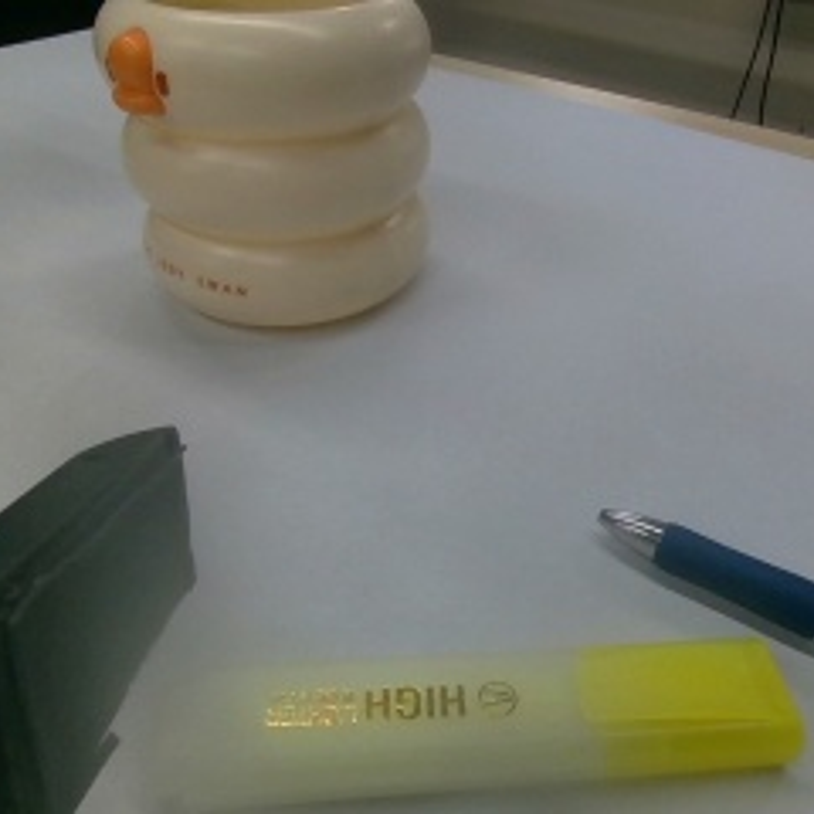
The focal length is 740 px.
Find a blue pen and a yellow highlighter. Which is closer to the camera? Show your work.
Blue pen: pixel (758, 585), depth ~ 16.6 cm
Yellow highlighter: pixel (503, 713), depth ~ 13.5 cm
Compare the depths: 13.5 < 16.6
Closer: yellow highlighter
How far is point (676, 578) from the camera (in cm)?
17.7
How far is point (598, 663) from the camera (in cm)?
14.5
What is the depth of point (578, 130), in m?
0.414
